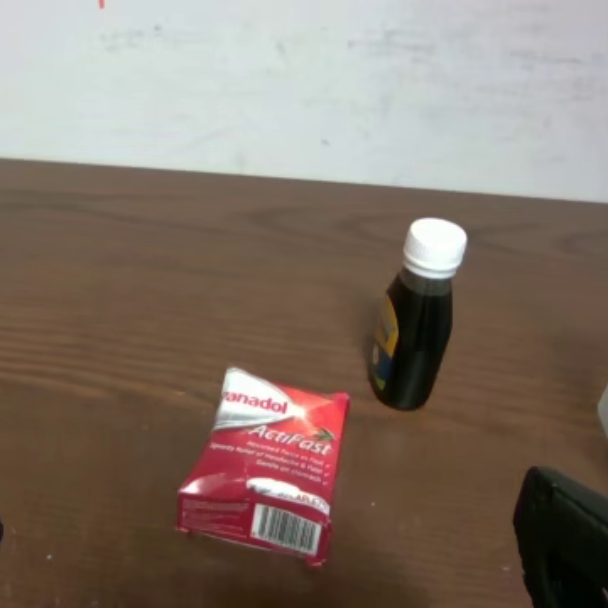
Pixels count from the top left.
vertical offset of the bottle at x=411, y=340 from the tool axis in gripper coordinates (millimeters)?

75 mm down

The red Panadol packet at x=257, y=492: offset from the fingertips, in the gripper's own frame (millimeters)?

7 mm right, 107 mm down, 109 mm forward

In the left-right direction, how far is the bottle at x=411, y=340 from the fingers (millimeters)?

91 mm right

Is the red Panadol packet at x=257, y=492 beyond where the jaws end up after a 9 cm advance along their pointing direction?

Yes

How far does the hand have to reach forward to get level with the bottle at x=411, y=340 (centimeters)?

Approximately 18.7 cm

